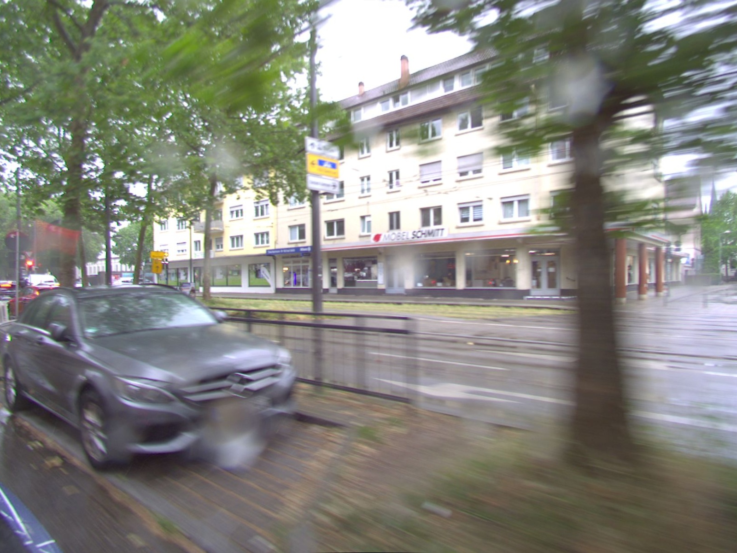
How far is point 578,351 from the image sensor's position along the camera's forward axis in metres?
9.04

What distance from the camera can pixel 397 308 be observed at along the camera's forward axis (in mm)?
24134

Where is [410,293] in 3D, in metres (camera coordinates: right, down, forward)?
(2.78, 1.11, 30.20)

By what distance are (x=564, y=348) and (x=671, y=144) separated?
7.60 meters

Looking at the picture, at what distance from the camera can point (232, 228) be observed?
44166 mm

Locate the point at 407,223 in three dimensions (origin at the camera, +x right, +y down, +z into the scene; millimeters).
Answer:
(2617, -3421, 30362)

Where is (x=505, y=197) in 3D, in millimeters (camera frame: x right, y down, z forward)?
(7748, -4314, 25848)

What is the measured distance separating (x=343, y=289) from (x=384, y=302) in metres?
6.56

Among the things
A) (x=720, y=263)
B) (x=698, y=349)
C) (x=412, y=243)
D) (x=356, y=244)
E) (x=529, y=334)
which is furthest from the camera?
(x=720, y=263)

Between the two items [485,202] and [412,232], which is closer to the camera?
[485,202]

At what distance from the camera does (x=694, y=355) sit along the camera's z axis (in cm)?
817

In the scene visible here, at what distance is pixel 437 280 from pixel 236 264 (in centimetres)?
2080

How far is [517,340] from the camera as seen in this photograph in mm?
10678

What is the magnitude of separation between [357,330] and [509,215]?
15.8 metres

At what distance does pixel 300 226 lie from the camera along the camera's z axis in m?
37.6

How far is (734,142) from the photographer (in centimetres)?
268

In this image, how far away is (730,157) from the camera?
2.83m

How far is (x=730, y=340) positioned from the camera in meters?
9.92

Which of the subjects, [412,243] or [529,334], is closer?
[529,334]

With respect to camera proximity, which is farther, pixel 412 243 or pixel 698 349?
pixel 412 243

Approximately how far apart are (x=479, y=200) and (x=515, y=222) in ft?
8.35

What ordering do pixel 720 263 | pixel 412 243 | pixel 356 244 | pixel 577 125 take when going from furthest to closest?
pixel 720 263 > pixel 356 244 > pixel 412 243 > pixel 577 125

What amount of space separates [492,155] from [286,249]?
36.6 meters
